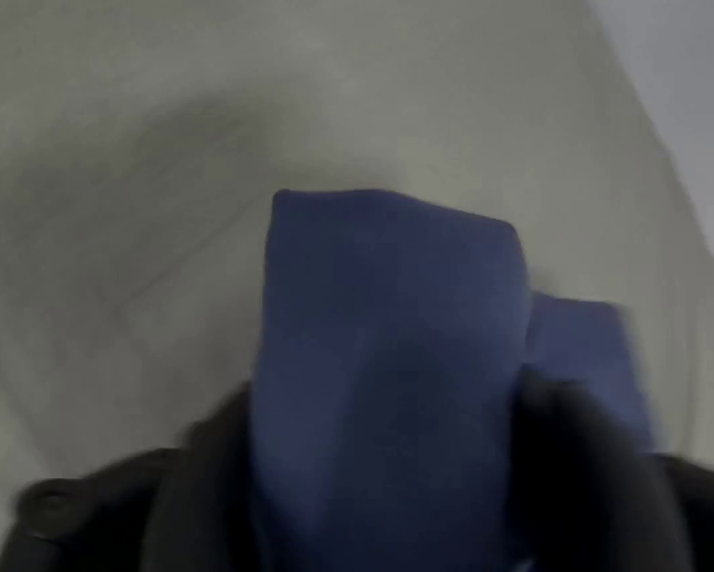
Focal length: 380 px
The depth of the surface at 535,146 is 25.2 centimetres.
The surface at 457,182 sits 20.0 centimetres from the camera.
The real-world distance between the surface at 261,54 and the surface at 559,72 is approximately 33.6 centimetres.
Judging by eye, the surface at 676,113 is 71.3 centimetres from the camera.
The surface at 559,72 lies at roughly 31.7 centimetres from the camera.
